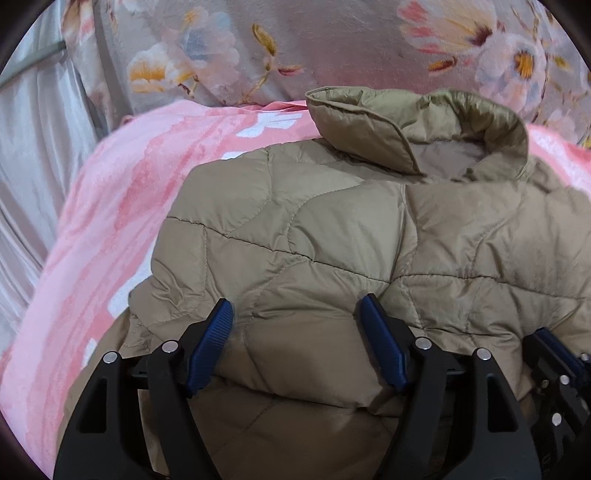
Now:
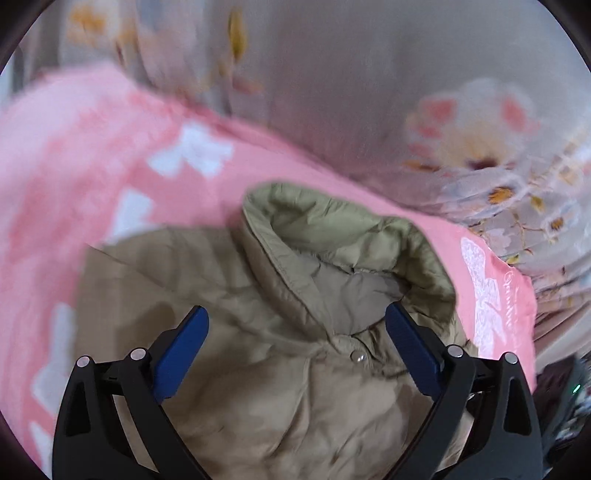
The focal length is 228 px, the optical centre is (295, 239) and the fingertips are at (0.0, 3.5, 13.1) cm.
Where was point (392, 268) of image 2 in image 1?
[460, 133]
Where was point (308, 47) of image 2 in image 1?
[310, 22]
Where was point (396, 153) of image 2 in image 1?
[418, 62]
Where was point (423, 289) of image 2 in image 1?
[488, 128]
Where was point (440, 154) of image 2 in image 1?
[445, 45]
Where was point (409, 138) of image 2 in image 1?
[415, 44]
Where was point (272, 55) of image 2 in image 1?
[293, 39]
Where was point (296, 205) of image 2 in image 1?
[349, 97]
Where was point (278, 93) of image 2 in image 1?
[315, 65]
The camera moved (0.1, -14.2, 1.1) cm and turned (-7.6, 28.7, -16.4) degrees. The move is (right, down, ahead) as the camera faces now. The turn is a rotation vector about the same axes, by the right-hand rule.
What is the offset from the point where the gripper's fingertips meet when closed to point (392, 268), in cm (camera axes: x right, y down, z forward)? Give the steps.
Match in image 1: (460, 133)
Lens distortion: too large to triangulate
Depth ≈ 24.1 cm
Right of the camera ≈ 11.0 cm
Down from the camera ≈ 3.2 cm
From the fingertips = (right, down, depth) - fingertips = (11.0, 3.2, 24.1) - (0.0, 3.5, 13.1) = (11.0, -0.3, 11.0) cm
Would closing now pinch that exact spot? no
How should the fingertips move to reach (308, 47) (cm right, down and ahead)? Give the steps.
Match in image 1: (310, 22)
Lens distortion: too large to triangulate
Depth ≈ 17.6 cm
Right of the camera ≈ 1.3 cm
Down from the camera ≈ -20.2 cm
From the fingertips = (right, down, depth) - fingertips = (1.3, -20.2, 17.6) - (0.0, 3.5, 13.1) = (1.3, -23.7, 4.5) cm
Would closing now pinch that exact spot? no
